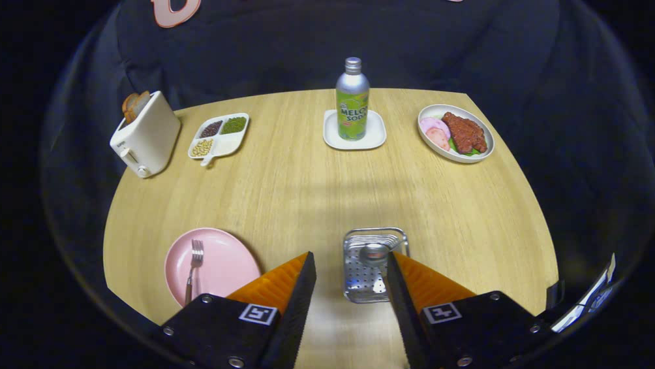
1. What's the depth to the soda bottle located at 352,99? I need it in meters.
Roughly 0.353 meters
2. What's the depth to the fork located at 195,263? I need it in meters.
Roughly 0.264 meters
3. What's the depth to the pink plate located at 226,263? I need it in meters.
Roughly 0.276 meters
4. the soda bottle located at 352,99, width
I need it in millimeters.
Roughly 57 millimeters
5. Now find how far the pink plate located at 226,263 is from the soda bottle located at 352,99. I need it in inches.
Roughly 15.2 inches
